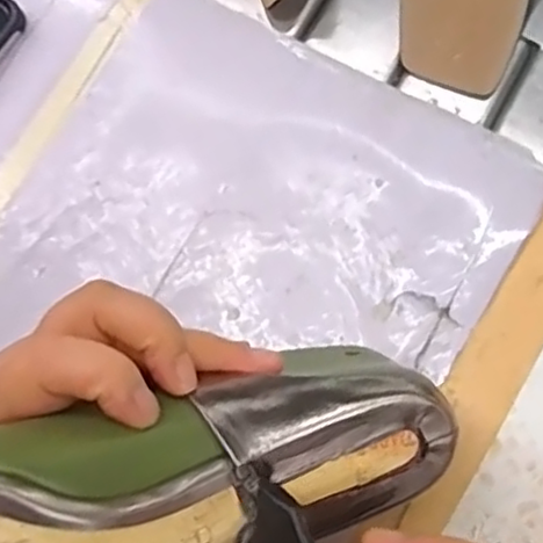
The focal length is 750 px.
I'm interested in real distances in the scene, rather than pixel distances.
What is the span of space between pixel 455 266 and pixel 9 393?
0.205 m

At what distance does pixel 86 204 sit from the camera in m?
0.406

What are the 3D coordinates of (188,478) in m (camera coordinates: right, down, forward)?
(-0.027, 0.071, 0.263)

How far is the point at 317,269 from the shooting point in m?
0.380

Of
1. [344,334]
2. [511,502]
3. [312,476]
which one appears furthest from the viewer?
[344,334]

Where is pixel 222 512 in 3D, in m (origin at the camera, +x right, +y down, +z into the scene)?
(-0.016, 0.083, 0.263)

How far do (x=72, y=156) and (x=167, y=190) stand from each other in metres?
0.055

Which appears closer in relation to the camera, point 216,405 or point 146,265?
point 216,405

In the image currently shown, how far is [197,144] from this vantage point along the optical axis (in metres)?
0.404

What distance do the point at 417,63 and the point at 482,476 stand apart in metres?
0.245

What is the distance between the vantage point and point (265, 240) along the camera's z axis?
387 millimetres

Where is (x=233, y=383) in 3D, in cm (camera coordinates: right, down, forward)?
(-1.3, 4.3, 29.3)

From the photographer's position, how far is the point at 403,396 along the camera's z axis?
0.283 metres

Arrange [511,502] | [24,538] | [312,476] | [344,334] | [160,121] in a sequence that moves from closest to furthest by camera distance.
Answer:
[24,538], [312,476], [511,502], [344,334], [160,121]

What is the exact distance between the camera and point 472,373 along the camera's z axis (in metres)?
0.346

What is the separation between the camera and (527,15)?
17.29 inches

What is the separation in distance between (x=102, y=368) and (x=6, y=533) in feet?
0.179

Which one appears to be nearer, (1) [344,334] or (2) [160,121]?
(1) [344,334]

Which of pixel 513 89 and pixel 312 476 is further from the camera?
pixel 513 89

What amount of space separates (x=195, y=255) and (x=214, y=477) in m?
0.149

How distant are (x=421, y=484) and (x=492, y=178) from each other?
0.166 m

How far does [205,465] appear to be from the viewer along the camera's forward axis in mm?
269

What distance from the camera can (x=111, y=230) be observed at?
39.9 cm
